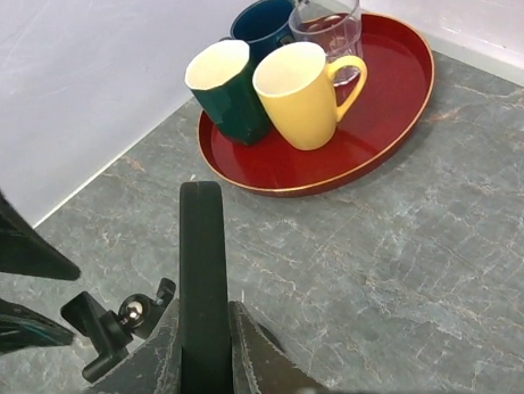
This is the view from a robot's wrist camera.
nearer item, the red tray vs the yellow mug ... the yellow mug
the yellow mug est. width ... 11 cm
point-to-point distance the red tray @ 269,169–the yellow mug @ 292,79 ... 12 cm
